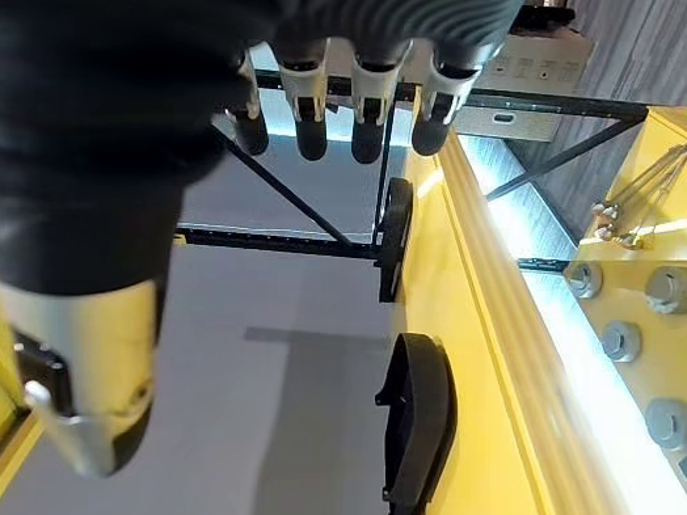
farther target (the surface at (586, 58), the surface at (312, 50)): surface at (586, 58)
camera range to the surface at (675, 7) (mm): 1073
d(the surface at (675, 7), the surface at (405, 0)) (mm): 1397
distant one of the surface at (133, 359), the surface at (374, 75): surface at (374, 75)
less depth (the surface at (643, 134) vs the surface at (405, 0)): surface at (405, 0)
